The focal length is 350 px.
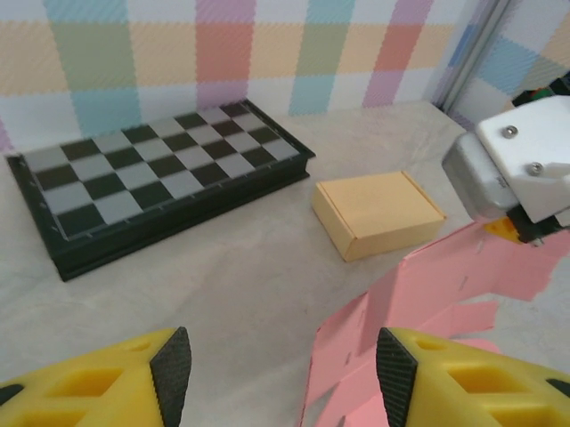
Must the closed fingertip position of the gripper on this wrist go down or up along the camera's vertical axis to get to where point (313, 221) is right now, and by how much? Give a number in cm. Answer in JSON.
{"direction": "up", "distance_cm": 2.5}

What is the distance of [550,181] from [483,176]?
0.082ft

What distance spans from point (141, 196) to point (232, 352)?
20.6 centimetres

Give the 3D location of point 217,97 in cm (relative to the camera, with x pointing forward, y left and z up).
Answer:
(57.4, 10.2, 19.3)

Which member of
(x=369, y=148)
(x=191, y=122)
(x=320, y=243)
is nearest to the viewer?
(x=320, y=243)

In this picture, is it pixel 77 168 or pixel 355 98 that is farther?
pixel 355 98

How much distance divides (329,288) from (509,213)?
272 mm

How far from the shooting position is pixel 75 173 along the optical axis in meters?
0.415

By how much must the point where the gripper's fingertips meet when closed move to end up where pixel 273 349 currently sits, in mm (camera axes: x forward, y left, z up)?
(256, 7, -99)

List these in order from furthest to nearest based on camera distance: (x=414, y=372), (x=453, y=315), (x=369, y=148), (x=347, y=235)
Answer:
(x=369, y=148)
(x=347, y=235)
(x=453, y=315)
(x=414, y=372)

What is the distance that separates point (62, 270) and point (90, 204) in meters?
0.077

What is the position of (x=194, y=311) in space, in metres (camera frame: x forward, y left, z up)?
(0.362, 0.089, -0.101)

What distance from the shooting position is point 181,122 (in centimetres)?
52.4

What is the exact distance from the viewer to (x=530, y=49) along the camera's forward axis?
0.674 m

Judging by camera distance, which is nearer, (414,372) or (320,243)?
(414,372)

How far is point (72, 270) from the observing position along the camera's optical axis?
0.365 m

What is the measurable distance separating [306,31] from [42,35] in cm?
36.9

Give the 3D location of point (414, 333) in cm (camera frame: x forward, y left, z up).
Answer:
(8.4, -3.2, -2.8)

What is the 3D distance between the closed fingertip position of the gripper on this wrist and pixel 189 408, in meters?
0.258

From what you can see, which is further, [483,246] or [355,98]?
[355,98]

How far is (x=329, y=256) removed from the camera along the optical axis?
1.449 ft

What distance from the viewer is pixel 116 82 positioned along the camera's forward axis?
19.18 inches

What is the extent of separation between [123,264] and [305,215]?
0.784 ft

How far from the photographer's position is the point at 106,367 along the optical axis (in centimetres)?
6.9

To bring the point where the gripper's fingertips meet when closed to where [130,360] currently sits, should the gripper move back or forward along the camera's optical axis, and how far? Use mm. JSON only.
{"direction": "back", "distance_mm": 22}

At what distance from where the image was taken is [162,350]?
75mm

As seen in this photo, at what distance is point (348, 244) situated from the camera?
0.422 m
